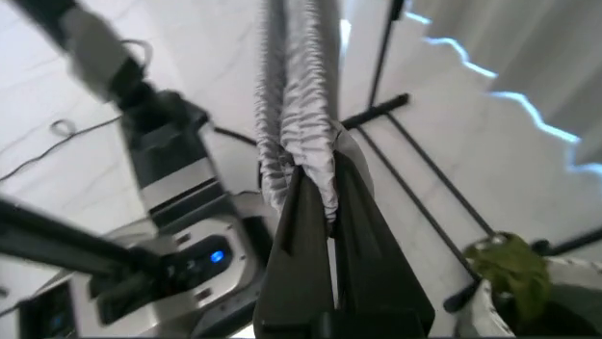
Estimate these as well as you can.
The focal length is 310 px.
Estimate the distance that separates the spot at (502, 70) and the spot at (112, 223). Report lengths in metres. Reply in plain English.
Between the spot at (502, 70) and the spot at (112, 223), the distance is 1.59 metres.

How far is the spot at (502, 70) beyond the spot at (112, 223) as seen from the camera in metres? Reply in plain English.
From the viewpoint, the spot at (502, 70) is farther than the spot at (112, 223) by approximately 0.21 metres.

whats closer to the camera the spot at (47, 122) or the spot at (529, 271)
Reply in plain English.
Comparing how far the spot at (47, 122) and the spot at (529, 271) are from the camera, the nearer is the spot at (529, 271).

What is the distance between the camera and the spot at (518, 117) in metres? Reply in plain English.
Measured from the camera, the spot at (518, 117) is 1.28 metres away.

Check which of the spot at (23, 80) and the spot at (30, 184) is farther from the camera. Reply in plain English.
Comparing the spot at (23, 80) with the spot at (30, 184), the object at greater depth is the spot at (23, 80).

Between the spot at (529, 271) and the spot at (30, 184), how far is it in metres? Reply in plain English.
The distance from the spot at (30, 184) to the spot at (529, 271) is 1.53 metres.

